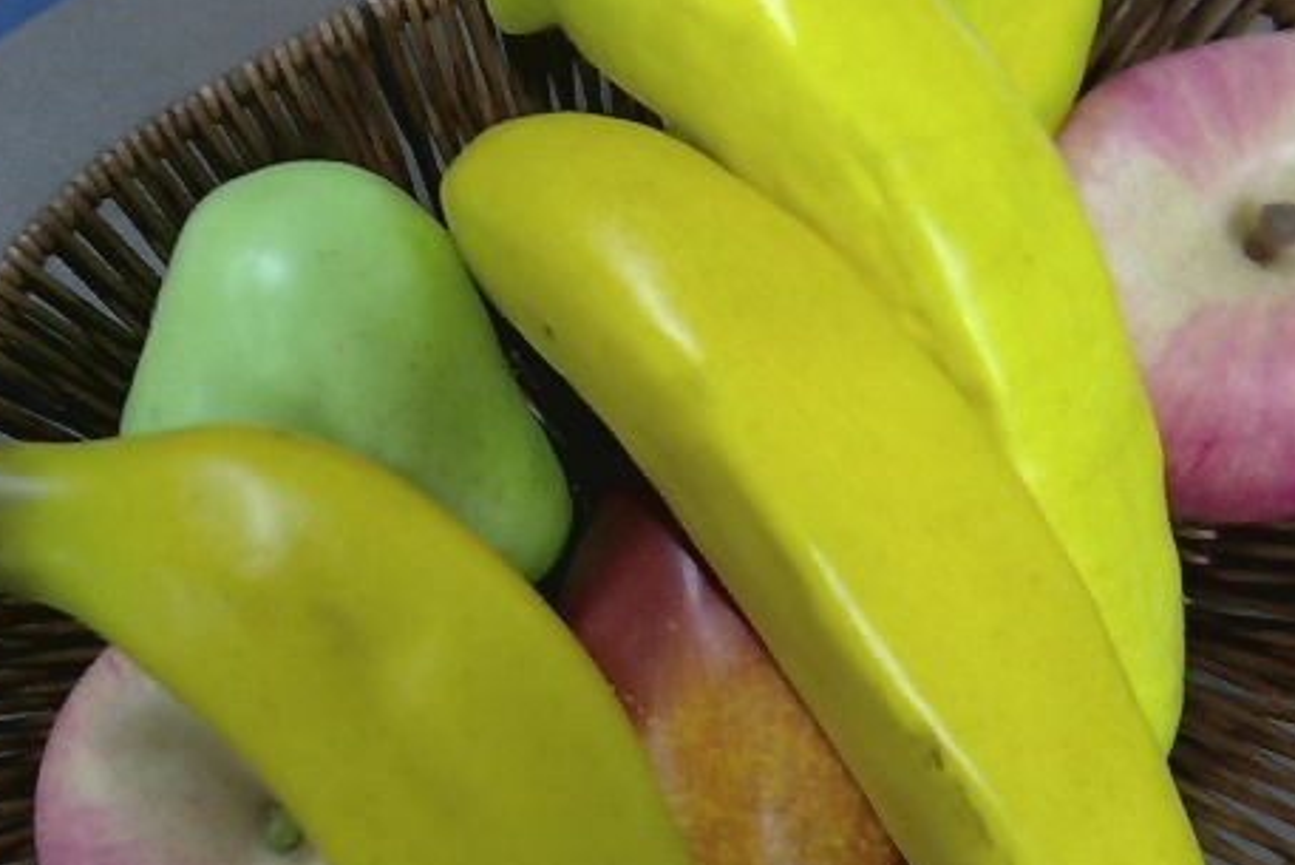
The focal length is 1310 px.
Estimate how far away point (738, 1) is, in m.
0.188
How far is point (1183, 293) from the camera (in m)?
0.204
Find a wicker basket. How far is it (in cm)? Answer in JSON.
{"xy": [409, 72], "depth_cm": 26.1}
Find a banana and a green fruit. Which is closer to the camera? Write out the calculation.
Banana: at (837, 483), depth ≈ 17.7 cm
Green fruit: at (321, 313), depth ≈ 20.9 cm
Compare the depths: 17.7 < 20.9
Closer: banana
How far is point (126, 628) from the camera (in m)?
0.146
